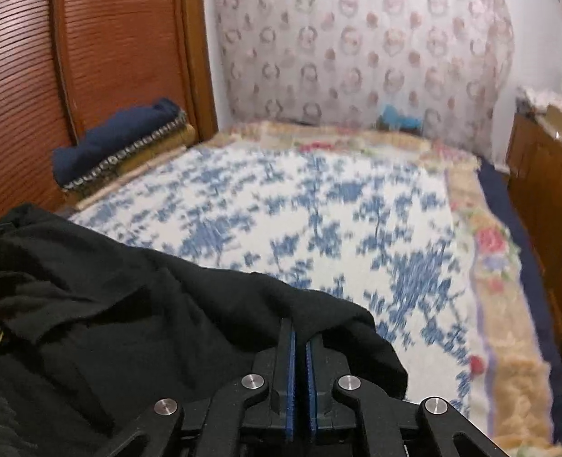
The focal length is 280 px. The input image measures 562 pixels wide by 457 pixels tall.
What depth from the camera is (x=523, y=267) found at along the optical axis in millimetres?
559

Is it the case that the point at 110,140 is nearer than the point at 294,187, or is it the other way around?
the point at 294,187

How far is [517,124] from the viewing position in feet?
4.603

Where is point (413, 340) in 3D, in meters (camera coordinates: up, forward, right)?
(-0.083, 0.183, 0.100)

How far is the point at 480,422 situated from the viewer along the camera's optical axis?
29.0cm

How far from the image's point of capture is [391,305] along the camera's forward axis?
213mm

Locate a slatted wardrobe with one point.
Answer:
(9, 88)

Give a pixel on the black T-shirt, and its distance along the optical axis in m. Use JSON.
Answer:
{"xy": [132, 316], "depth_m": 0.164}

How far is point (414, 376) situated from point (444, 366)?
0.026 meters

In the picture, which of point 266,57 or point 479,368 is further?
point 266,57

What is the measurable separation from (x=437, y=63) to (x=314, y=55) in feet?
2.991

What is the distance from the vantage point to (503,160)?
64.39 inches

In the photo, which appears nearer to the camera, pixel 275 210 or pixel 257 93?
pixel 275 210

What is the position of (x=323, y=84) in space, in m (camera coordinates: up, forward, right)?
(1.124, 1.967, 0.314)

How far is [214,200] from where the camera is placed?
383 mm

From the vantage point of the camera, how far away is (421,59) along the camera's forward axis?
1563mm

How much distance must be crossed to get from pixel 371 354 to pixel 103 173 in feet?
1.721

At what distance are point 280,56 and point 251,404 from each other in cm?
235.4

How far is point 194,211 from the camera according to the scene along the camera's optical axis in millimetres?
365
